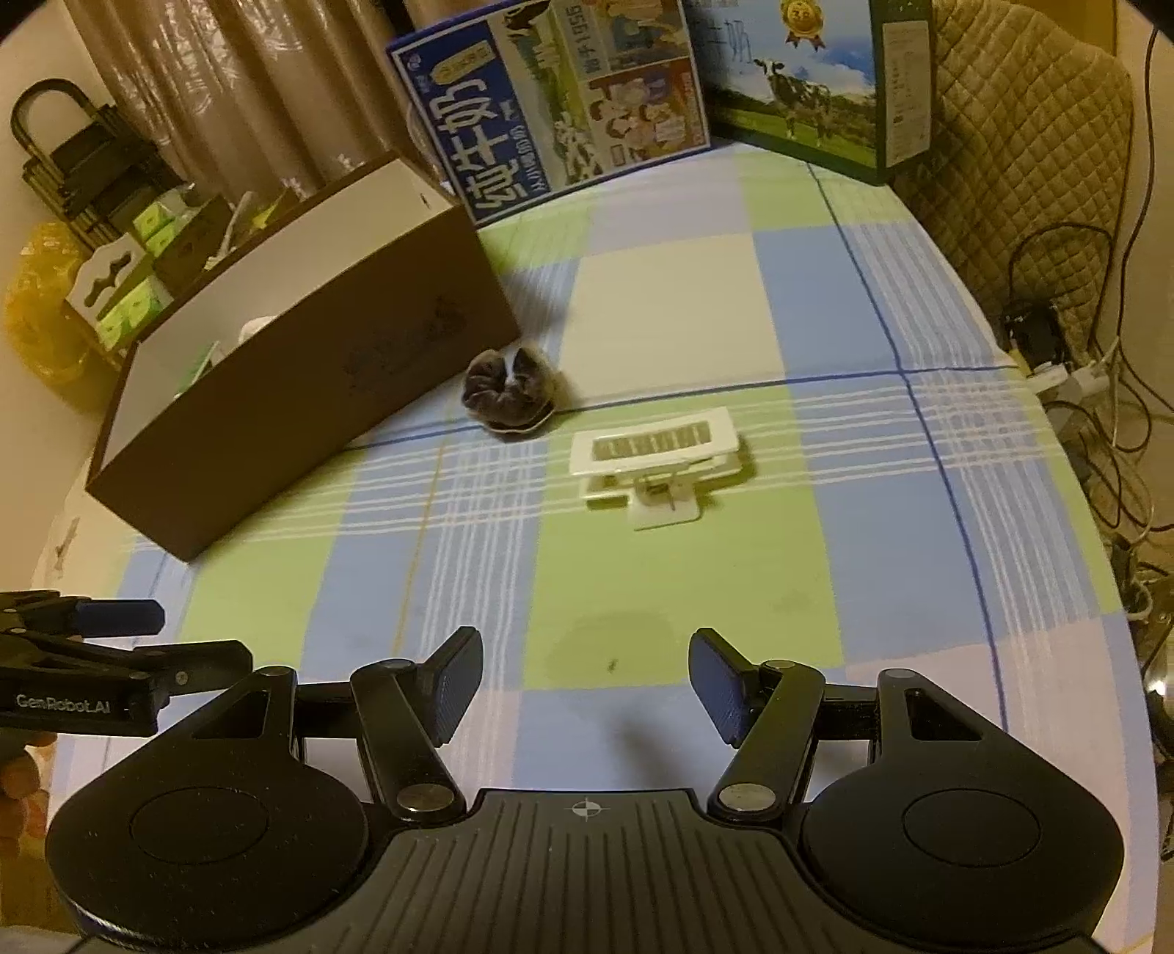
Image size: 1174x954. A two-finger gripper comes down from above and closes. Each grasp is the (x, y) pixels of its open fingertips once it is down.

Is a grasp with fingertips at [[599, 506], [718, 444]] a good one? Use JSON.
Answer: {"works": false, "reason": "too_narrow"}

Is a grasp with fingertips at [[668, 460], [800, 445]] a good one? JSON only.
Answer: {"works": false, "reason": "finger_hits_object"}

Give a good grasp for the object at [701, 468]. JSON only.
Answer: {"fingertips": [[652, 418], [696, 534]]}

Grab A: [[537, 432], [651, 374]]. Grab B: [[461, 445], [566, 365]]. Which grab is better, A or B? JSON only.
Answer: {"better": "B", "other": "slips"}

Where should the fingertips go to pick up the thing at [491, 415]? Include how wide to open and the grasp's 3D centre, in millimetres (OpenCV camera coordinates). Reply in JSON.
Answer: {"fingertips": [[463, 433], [570, 376]], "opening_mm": 77, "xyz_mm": [-45, -65, 344]}

